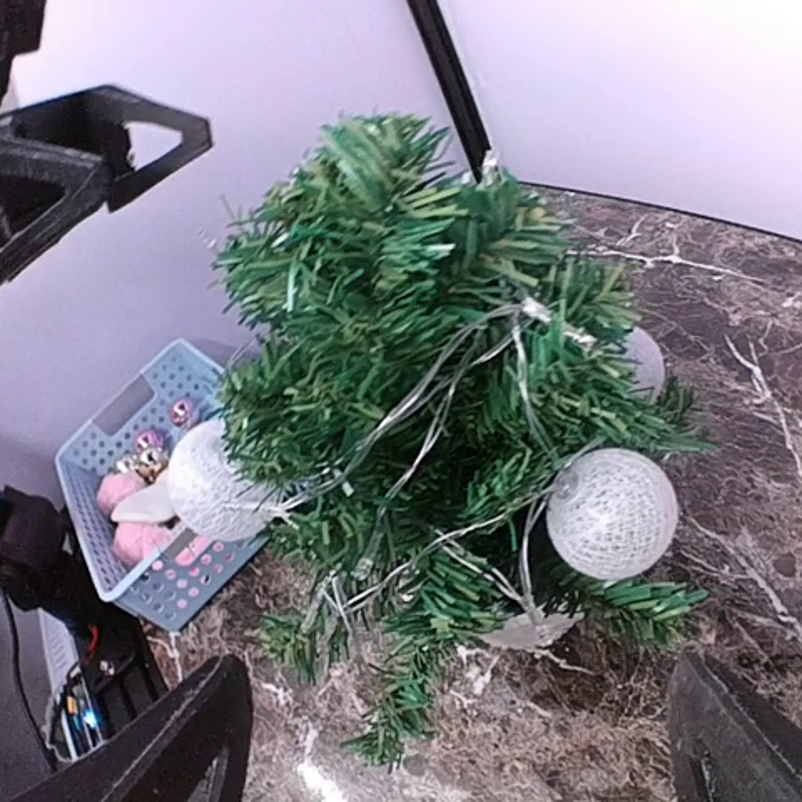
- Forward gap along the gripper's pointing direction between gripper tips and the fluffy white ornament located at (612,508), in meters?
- 0.092 meters in the pointing direction.
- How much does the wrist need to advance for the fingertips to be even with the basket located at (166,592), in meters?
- It's 0.229 meters.
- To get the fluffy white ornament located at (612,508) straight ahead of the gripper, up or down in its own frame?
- Move the gripper down.
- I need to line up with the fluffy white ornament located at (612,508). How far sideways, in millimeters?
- It's 52 millimeters to the right.
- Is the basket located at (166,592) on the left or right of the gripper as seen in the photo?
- Should be left.
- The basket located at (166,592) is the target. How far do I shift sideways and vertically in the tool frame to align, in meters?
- It's 0.231 meters to the left and 0.218 meters down in the gripper's frame.
